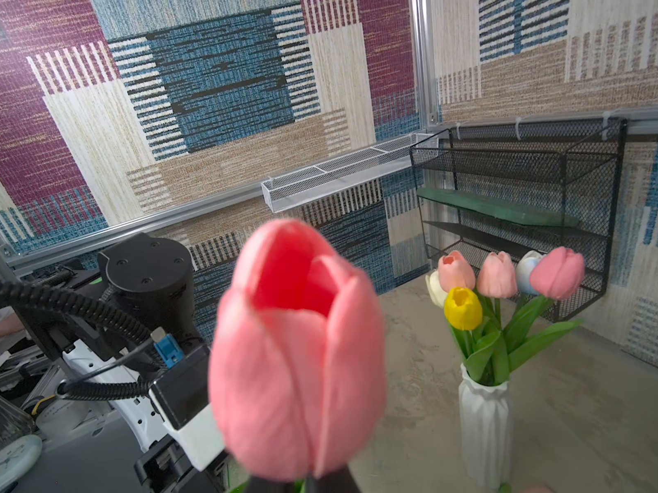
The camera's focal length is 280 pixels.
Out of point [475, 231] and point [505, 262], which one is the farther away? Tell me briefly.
Point [475, 231].
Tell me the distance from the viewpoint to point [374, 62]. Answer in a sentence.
It's about 70.2 cm away.
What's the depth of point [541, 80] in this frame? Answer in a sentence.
Its depth is about 54.6 cm.
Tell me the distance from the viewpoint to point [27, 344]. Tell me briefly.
96.7 cm.
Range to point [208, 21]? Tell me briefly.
53.4 cm.
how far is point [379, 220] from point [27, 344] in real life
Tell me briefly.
Approximately 140.0 cm.
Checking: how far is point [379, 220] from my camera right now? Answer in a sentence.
I'd estimate 84.6 cm.
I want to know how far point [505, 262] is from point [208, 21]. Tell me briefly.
About 65.2 cm.
